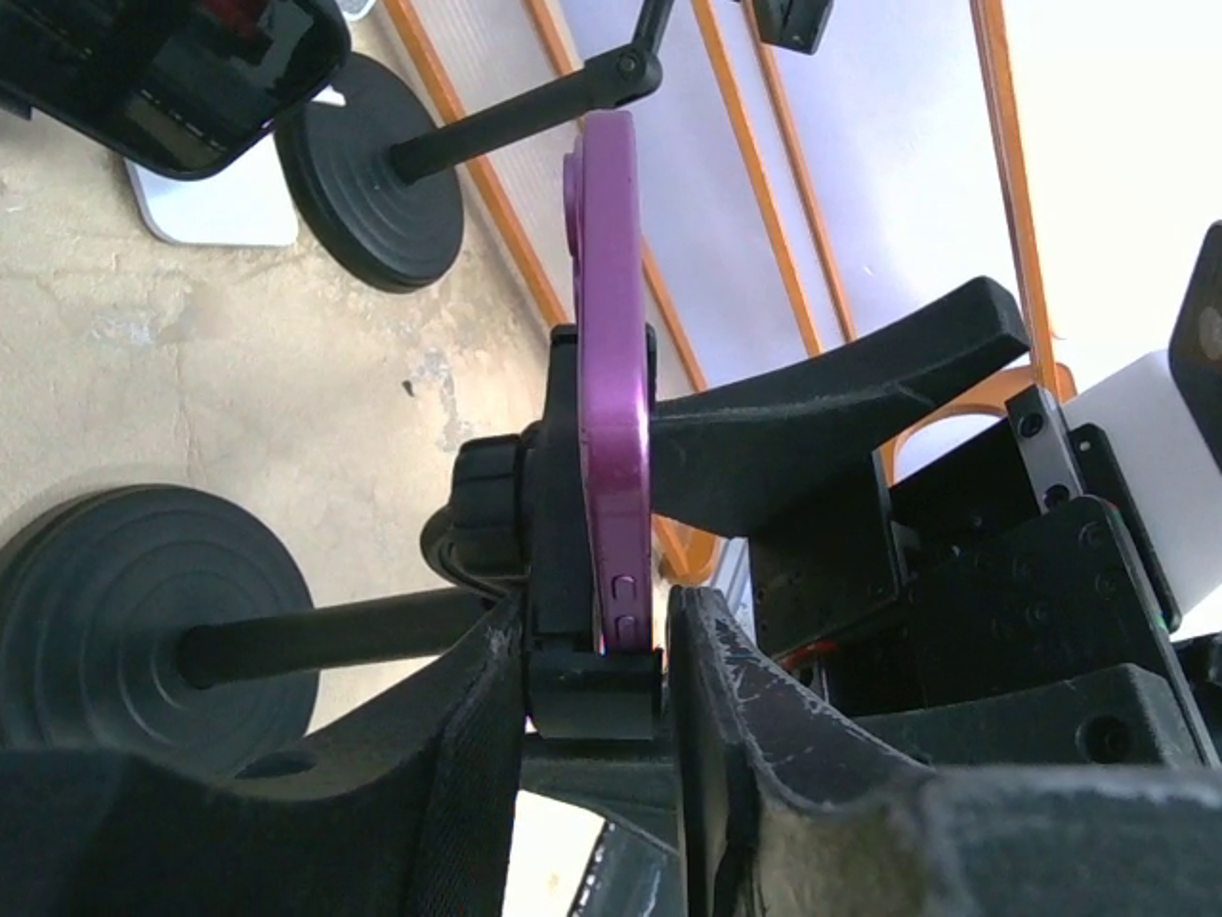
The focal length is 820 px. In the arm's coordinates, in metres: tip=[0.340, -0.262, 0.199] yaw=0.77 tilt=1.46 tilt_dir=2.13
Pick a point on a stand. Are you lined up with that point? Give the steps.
Stand: pixel (144, 644)
Spot straight below the gripper: (43, 701)
Gap right in the picture: about 0.021 m
Gap up in the picture: about 0.020 m
Picture right, in the arm's axes = (cos(yaw), sin(yaw)) = (cos(0.77), sin(0.77)) = (0.718, 0.696)
Picture up, in the arm's axes = (-sin(yaw), cos(yaw)) = (-0.696, 0.718)
Move = gap right * picture right + gap up * picture up = 0.021 * (0.718, 0.696) + 0.020 * (-0.696, 0.718) = (0.001, 0.029) m
Goal = tip + move = (0.340, -0.262) + (0.001, 0.029) = (0.341, -0.233) m
Length of the move = sqrt(0.001^2 + 0.029^2) = 0.029 m
Lined up (within 0.02 m)? 0.029 >= 0.02, so no
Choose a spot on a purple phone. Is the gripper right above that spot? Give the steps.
Purple phone: pixel (610, 339)
Spot straight below the gripper: (43, 701)
Gap right in the picture: about -0.050 m (measured in the arm's xy plane; from this camera angle, the point appears right of the landing spot)
Gap up in the picture: about 0.015 m
Picture right, in the arm's axes = (cos(yaw), sin(yaw)) = (cos(0.77), sin(0.77)) = (0.718, 0.696)
Picture up, in the arm's axes = (-sin(yaw), cos(yaw)) = (-0.696, 0.718)
Move = gap right * picture right + gap up * picture up = -0.050 * (0.718, 0.696) + 0.015 * (-0.696, 0.718) = (-0.046, -0.024) m
Goal = tip + move = (0.340, -0.262) + (-0.046, -0.024) = (0.294, -0.286) m
Length of the move = sqrt((-0.046)^2 + (-0.024)^2) = 0.052 m
Lined up (within 0.02 m)? 0.052 >= 0.02, so no
